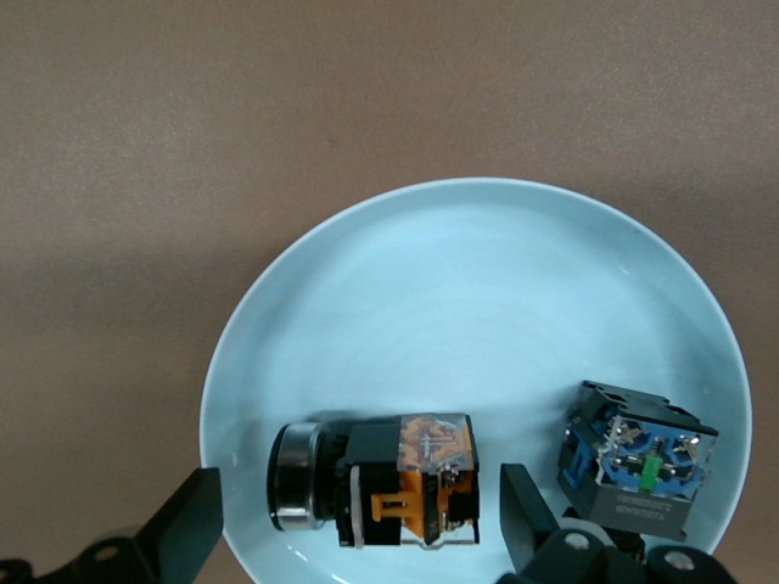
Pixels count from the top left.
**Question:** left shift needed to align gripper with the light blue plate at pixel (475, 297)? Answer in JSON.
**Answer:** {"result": false}

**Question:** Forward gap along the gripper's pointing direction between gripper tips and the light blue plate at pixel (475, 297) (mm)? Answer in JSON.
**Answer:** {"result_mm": 6}

